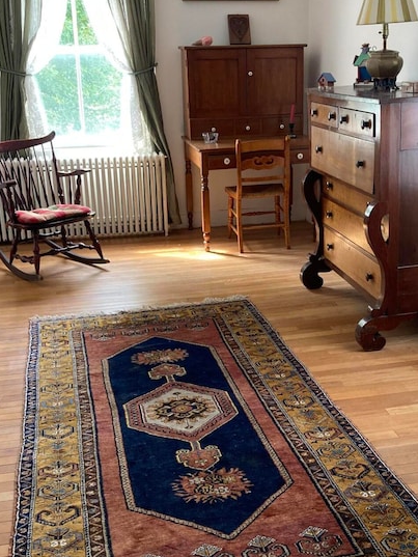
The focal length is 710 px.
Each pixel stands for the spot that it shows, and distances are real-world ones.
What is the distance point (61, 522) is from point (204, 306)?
2.08 metres

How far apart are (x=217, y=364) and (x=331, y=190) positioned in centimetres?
134

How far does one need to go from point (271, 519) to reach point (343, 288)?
8.09 feet

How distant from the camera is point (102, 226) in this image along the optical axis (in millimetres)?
6002

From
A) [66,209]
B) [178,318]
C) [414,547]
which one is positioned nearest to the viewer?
[414,547]

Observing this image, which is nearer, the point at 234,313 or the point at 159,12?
the point at 234,313

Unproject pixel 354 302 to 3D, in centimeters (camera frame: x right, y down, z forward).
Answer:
(89, 15, 431)

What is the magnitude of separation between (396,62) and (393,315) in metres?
1.30

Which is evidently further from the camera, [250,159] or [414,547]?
[250,159]

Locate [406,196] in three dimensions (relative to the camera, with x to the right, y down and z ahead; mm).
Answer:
(959, -399, 3431)

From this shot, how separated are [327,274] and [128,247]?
5.62 feet

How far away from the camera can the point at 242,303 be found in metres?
4.31

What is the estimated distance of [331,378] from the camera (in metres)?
3.31

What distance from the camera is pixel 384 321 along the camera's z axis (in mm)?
3555

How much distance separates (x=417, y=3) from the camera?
13.5 feet

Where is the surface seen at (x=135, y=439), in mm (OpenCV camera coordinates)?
(-294, 644, 2852)

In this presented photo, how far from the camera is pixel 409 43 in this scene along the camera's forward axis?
4.27 m

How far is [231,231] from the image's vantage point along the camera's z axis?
593cm

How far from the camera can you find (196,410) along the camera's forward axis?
306cm

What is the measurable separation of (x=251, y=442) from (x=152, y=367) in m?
0.85

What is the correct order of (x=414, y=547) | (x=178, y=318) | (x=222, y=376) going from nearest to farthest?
(x=414, y=547) < (x=222, y=376) < (x=178, y=318)

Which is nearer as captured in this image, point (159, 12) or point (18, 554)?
point (18, 554)

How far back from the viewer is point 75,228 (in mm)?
6003
